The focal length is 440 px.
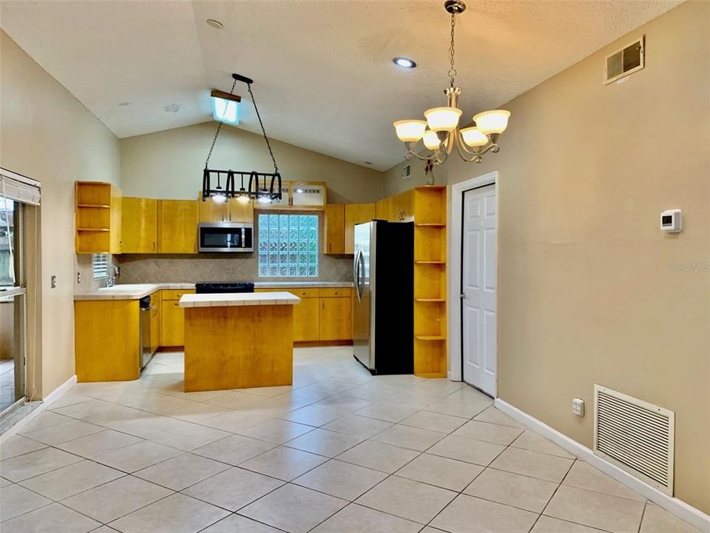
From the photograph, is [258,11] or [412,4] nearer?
[412,4]

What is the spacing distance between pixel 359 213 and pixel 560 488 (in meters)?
4.82

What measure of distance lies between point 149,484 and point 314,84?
3.62 meters

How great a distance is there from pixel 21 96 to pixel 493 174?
154 inches

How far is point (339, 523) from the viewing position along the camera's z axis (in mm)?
2158

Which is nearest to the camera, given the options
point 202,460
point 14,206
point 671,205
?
point 671,205

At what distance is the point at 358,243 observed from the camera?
224 inches

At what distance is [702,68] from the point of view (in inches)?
84.0

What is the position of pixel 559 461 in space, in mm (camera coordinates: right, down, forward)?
(1346, 1283, 2871)

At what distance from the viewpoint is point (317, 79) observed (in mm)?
4160

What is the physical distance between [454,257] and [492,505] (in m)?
2.87

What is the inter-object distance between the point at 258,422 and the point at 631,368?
2.66 metres

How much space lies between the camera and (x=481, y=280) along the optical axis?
14.5 ft

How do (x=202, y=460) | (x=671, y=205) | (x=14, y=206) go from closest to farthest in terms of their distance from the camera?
(x=671, y=205)
(x=202, y=460)
(x=14, y=206)

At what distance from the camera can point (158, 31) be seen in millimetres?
3633

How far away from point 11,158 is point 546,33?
12.5 ft

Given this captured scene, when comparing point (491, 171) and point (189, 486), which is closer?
point (189, 486)

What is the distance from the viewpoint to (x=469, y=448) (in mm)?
3074

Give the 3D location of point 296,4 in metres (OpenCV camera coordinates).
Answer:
(-0.40, -1.80, 3.00)

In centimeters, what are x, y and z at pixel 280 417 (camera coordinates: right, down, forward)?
(-62, 125, 363)

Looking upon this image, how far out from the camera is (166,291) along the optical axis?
6.02 metres

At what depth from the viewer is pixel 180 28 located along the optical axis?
3.65m

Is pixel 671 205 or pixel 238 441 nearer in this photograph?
pixel 671 205
